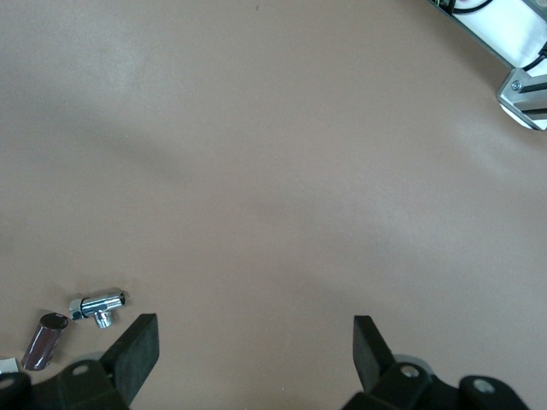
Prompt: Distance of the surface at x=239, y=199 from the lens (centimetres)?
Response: 39.8 cm

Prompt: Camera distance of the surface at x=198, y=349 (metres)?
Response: 0.432 m

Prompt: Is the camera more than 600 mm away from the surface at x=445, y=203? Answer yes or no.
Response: No

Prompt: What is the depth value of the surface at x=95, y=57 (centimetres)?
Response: 35.0 cm

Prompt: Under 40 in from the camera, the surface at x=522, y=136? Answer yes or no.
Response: Yes

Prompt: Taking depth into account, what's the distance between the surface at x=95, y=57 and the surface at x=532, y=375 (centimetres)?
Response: 73.4 cm

